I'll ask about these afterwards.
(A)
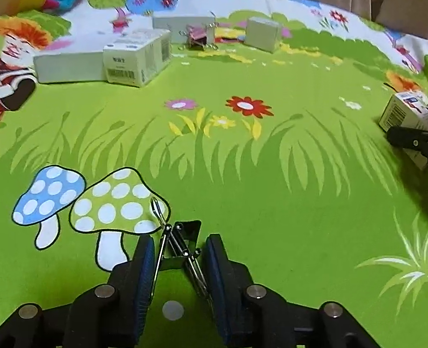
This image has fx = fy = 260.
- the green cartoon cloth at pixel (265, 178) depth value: 0.163m
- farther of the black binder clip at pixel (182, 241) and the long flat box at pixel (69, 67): the long flat box
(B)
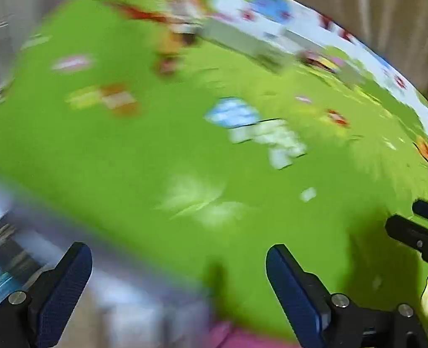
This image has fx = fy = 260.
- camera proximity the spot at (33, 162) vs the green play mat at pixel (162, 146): the spot at (33, 162)
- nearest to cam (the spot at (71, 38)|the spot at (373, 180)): the spot at (71, 38)
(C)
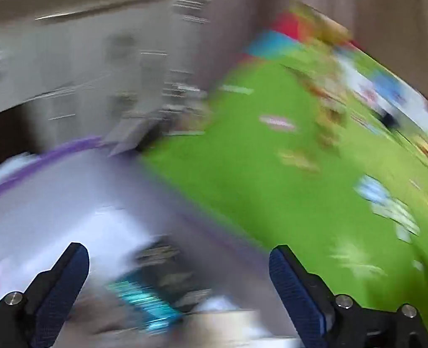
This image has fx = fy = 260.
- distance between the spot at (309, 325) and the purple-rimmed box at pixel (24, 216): 0.258m
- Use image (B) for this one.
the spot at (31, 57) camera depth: 0.154m
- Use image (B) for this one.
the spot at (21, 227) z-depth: 0.127m
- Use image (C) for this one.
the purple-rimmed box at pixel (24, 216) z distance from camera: 0.204m
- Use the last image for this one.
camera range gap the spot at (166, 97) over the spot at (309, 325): 0.469m
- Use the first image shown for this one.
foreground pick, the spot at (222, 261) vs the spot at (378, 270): the spot at (222, 261)
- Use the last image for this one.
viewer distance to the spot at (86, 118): 0.366m
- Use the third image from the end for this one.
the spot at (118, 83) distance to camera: 0.229m
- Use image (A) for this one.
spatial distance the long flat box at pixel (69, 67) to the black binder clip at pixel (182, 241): 0.217m
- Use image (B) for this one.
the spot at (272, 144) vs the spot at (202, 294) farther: the spot at (272, 144)
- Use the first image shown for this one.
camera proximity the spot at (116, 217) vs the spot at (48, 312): the spot at (48, 312)
